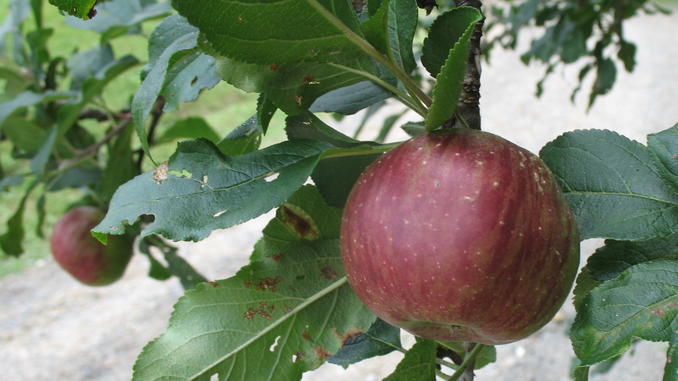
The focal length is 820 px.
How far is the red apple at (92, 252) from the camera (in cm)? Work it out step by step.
Edge pixels: (58, 220), (123, 273)
True span ≈ 7.0 cm
Span in the image = √((123 − 58)² + (273 − 220)²) = 84 px
Depth = focal length × true span ÷ span in the image = 820 × 7.0 ÷ 84 = 68.3 cm
